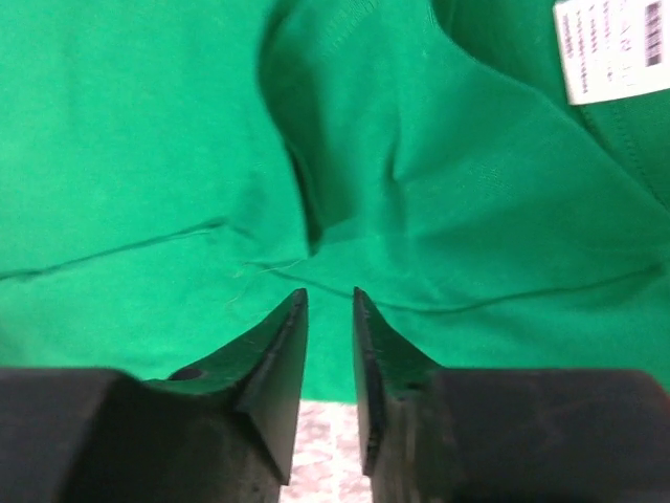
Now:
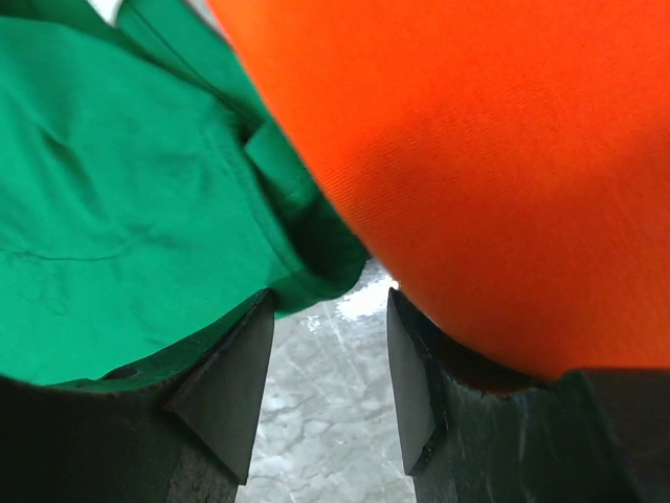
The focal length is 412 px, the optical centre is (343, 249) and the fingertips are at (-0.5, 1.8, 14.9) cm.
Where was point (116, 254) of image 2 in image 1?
[405, 307]
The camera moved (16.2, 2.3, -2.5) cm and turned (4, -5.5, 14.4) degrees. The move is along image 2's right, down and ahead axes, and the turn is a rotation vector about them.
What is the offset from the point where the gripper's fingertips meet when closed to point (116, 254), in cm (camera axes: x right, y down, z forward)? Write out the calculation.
Same point in image 1: (405, 307)
Lens distortion: small
Corrected for the turn = (405, 307) rotated by (-4, 5.5, -14.4) degrees = (463, 315)
Parallax in x = 463 - 116 = 347 px
Pixels from centre = 463 - 343 = 120 px
Depth = (focal length · move right - pixels from centre · move ahead) / parallax = (412 · 16.2 - 120 · (-2.5)) / 347 = (6674.4 - (-300)) / 347 = 6974.4 / 347 = 20.1 cm
Right of the camera = (x - centre x) · depth / focal length = (116 - 343) · 20.1 / 412 = -11.1 cm
Down from the camera = (y - centre y) · depth / focal length = (254 - 249) · 20.1 / 412 = 0.2 cm
From the fingertips = (right, down, depth) - fingertips = (-11.1, 0.2, 20.1) - (-0.5, 1.8, 14.9) = (-10.6, -1.6, 5.2) cm
Would closing now pinch that exact spot? no
